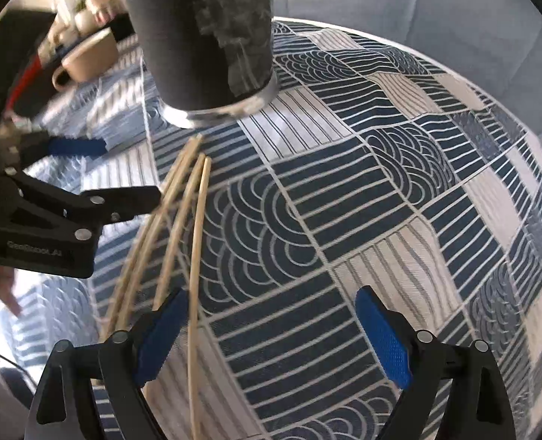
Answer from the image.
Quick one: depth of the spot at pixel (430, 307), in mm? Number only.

109

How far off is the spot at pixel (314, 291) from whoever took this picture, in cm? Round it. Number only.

12

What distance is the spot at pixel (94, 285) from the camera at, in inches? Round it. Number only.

5

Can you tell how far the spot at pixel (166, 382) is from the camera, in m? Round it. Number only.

0.10

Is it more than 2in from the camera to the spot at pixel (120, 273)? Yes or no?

Yes.

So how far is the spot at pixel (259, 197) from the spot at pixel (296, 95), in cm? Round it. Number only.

11

